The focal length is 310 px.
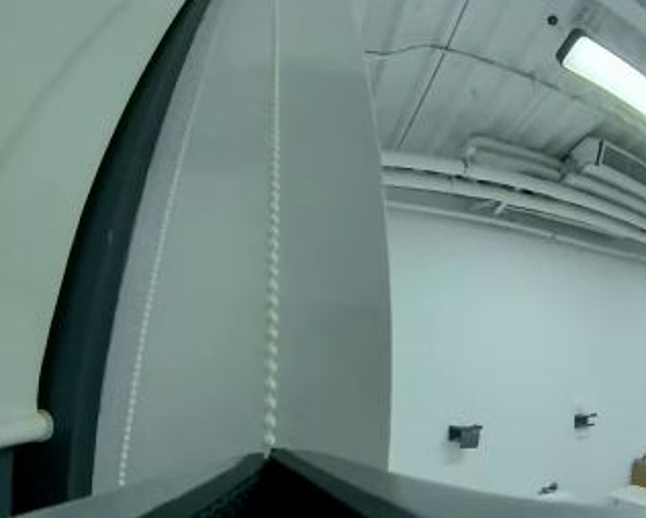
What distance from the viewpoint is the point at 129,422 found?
17.9cm

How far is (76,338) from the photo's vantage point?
167 millimetres

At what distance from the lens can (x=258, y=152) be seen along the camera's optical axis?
0.292 meters

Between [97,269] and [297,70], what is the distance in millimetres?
315

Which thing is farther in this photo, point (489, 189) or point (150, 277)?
point (489, 189)

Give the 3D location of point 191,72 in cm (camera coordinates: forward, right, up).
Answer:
(33.5, -14.9, 23.5)

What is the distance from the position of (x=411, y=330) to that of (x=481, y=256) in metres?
0.755

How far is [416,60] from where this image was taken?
4.895 ft

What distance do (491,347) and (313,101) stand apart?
199.3 centimetres

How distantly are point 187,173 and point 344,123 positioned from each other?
0.550 ft

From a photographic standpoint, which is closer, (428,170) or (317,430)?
(317,430)

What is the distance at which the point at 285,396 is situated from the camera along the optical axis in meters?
0.208

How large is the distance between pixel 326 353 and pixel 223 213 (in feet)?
0.481

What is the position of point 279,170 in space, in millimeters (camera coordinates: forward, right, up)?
(286, -39, 83)

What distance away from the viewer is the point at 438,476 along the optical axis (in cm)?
150.2

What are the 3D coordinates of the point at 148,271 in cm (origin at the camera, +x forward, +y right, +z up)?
(23.0, -14.5, -0.7)

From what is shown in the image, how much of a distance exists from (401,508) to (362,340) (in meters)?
0.170

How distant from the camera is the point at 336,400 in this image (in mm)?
213

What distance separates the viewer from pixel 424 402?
1.654 meters

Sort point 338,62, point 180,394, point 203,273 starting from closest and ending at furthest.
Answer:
1. point 180,394
2. point 203,273
3. point 338,62

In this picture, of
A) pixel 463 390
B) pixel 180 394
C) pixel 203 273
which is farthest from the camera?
pixel 463 390

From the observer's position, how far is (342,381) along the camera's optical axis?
219 millimetres

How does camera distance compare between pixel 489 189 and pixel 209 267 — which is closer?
pixel 209 267
